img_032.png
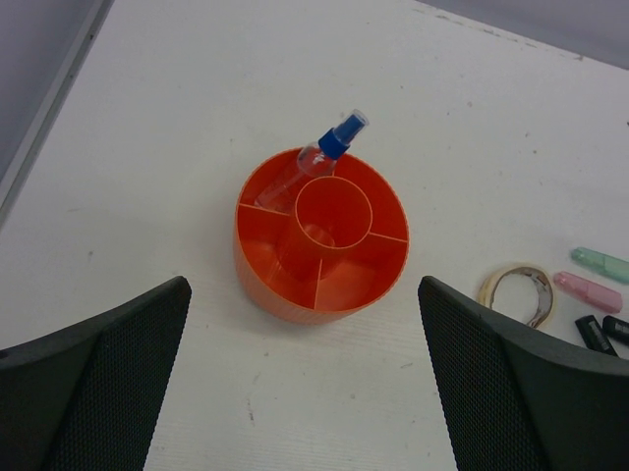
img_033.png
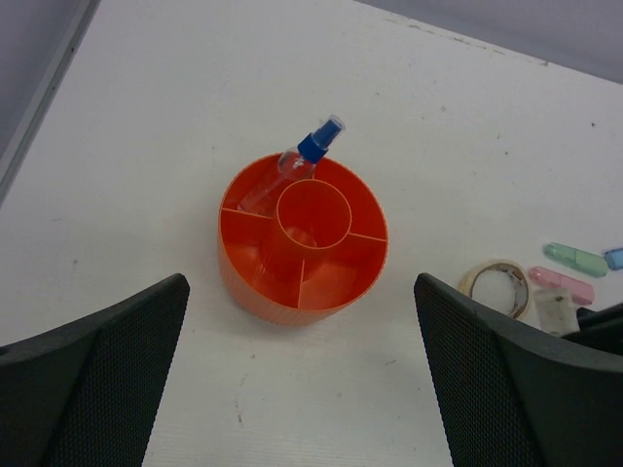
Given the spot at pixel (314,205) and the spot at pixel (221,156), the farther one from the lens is the spot at pixel (221,156).
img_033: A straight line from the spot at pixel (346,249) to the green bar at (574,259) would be 0.329 m long.
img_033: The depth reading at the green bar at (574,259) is 0.481 m.
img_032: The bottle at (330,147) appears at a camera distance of 0.311 m.
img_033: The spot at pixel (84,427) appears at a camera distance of 0.085 m.
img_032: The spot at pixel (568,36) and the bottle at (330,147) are 0.541 m apart.
